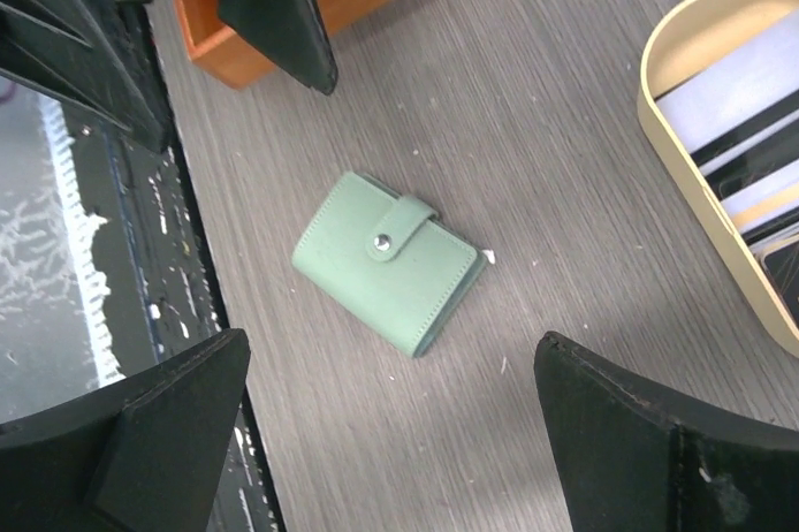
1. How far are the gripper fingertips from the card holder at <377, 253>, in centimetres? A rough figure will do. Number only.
15
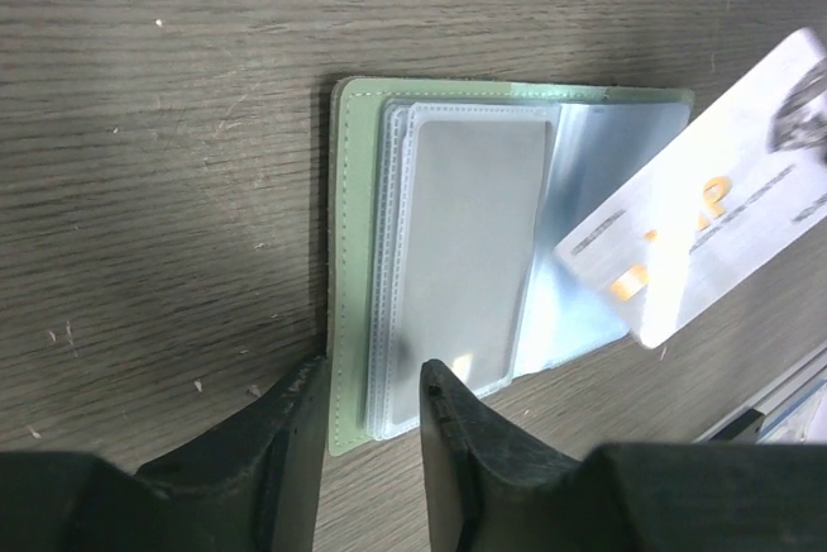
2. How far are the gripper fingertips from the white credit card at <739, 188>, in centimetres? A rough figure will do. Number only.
12
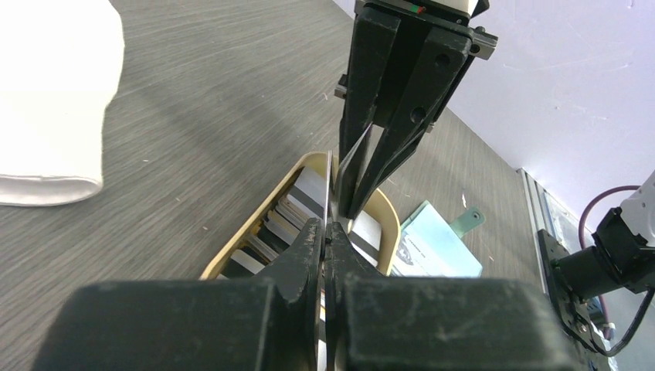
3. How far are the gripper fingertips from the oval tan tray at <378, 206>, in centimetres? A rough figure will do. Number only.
15
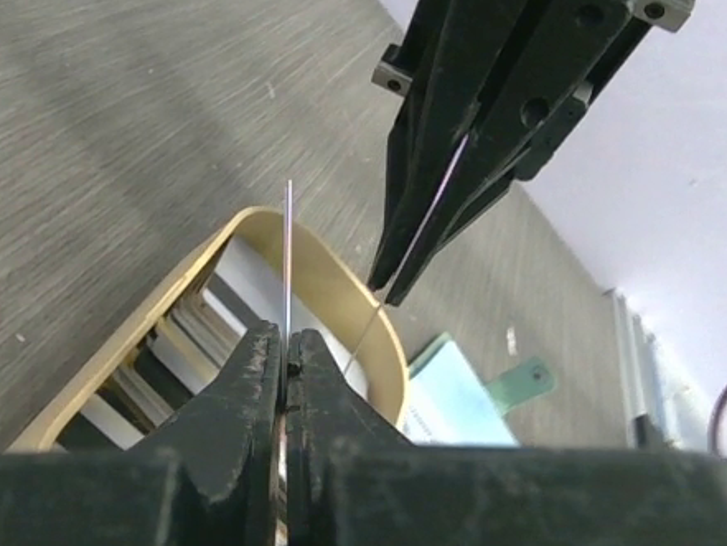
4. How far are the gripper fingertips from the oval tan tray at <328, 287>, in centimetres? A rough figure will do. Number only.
15
